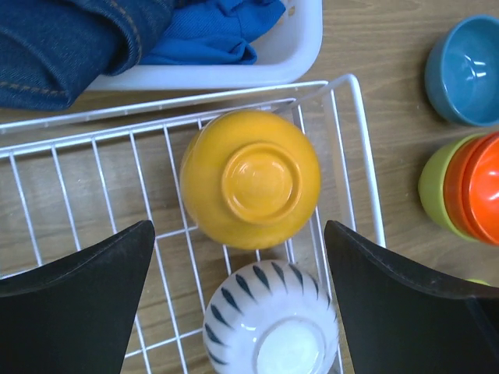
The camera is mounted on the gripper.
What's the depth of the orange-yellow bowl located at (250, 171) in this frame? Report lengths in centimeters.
18.9 cm
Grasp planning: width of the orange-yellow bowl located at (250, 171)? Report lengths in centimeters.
9.8 cm
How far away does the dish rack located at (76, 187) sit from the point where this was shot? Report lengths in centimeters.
25.7 cm
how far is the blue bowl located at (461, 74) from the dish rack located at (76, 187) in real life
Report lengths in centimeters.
42.7 cm
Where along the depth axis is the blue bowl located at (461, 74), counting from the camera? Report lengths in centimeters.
35.3 cm
